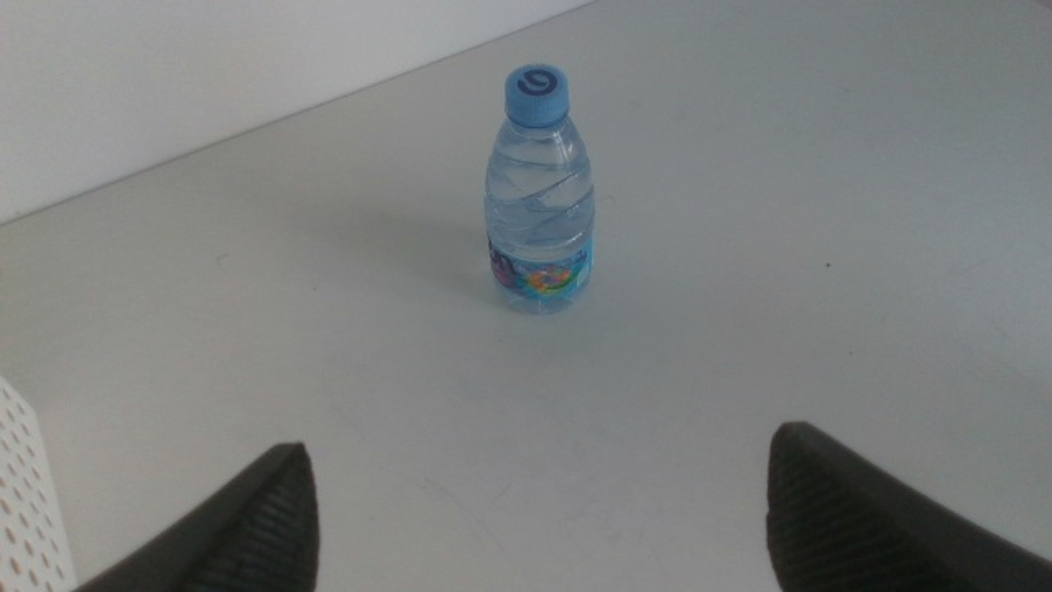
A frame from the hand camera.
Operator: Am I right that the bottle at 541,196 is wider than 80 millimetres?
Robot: No
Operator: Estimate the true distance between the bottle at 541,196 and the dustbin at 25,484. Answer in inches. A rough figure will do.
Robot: 12 inches
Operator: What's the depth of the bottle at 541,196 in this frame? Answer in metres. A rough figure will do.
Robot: 0.40 metres
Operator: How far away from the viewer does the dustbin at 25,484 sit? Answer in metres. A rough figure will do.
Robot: 0.39 metres
